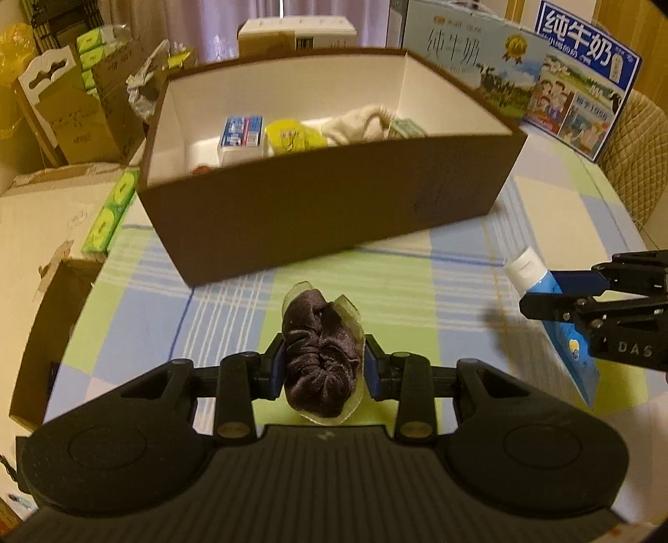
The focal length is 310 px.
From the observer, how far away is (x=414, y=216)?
0.290 m

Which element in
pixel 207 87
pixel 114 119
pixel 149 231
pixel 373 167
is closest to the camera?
pixel 373 167

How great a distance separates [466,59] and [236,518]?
0.573m

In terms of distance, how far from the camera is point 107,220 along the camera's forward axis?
21.82 inches

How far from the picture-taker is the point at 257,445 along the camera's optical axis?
55mm

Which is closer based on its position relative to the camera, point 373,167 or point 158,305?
point 373,167

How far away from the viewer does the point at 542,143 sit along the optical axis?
0.463 meters

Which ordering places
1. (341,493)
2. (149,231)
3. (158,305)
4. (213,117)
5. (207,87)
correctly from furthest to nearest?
(213,117), (207,87), (149,231), (158,305), (341,493)

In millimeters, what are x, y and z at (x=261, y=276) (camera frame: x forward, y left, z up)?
(278, 59, -10)

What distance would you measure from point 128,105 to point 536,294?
1226mm

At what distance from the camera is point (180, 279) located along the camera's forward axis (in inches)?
10.68

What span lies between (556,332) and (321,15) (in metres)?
1.467

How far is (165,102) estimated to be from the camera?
0.921 ft

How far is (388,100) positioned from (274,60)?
0.192m

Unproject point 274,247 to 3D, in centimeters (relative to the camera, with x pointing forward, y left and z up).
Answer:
(25.9, 4.3, 1.5)

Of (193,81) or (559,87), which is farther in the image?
(559,87)

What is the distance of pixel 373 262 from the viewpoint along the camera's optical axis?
0.291 metres

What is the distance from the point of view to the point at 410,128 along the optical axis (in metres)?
0.333

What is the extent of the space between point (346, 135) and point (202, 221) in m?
0.249

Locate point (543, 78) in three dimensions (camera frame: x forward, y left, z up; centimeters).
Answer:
(41.8, -43.0, 36.9)

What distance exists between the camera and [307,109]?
412mm

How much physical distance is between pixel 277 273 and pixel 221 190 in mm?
107

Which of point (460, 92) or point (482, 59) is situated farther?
point (482, 59)
